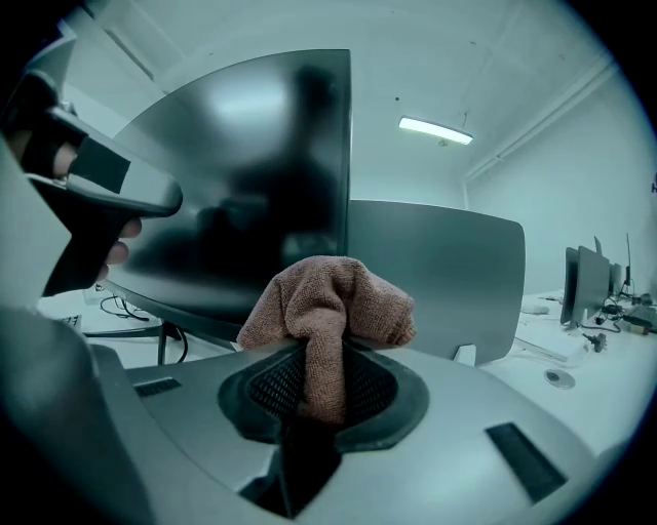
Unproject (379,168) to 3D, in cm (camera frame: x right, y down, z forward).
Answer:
(109.0, -186.9, 287.5)

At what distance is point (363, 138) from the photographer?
243.7 centimetres

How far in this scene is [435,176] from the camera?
266.7cm

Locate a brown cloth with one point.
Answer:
(332,307)

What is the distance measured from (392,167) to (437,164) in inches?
41.42

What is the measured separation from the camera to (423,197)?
2762mm

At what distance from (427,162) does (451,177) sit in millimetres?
625

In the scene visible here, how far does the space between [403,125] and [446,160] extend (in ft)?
5.557

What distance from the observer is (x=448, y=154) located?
7.537 ft

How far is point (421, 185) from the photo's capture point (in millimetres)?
2747

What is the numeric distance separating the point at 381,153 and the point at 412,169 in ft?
2.410

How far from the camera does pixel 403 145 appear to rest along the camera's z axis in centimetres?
239.8

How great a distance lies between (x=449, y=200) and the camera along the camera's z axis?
265.6 cm

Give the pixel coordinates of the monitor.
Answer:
[257,173]

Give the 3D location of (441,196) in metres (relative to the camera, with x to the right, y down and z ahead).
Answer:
(2.404, -1.300, 2.682)

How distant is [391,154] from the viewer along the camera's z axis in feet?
8.772
